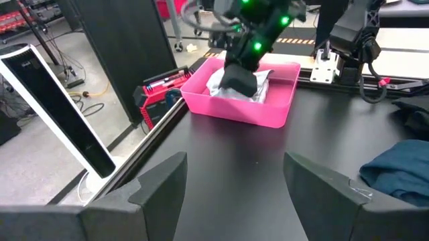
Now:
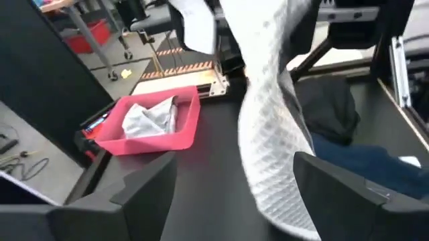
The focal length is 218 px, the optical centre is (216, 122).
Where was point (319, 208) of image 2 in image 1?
on the gripper
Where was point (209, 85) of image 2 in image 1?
[309, 70]
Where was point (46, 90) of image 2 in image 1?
[125, 40]
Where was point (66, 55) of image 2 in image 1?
[150, 12]
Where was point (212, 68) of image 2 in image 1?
[311, 55]
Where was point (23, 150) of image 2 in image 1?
[85, 90]
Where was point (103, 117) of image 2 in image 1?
[164, 80]
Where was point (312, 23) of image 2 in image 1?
moved
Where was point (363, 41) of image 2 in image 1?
moved
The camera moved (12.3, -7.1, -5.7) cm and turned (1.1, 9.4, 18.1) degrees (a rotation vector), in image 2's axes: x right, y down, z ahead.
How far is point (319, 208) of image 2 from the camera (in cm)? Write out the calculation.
Match in image 1: it moves with the camera, so can't triangulate
Depth by eye ~ 8.4 cm
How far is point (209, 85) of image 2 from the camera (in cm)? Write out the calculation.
Match in image 1: (309, 70)
Lens distortion: small
Without the rotation = (309, 70) rotated by (-1.1, -9.4, -18.1) degrees = (251, 57)
Parallax in x = 251 - 209 = 42 px
Pixels from centre = 251 - 216 = 35 px
Depth = (focal length * move right - pixels from centre * move ahead) / parallax = (218 * 12.3 - 35 * (-5.7)) / 42 = (2681.4 - (-199.5)) / 42 = 2880.9 / 42 = 68.6 cm
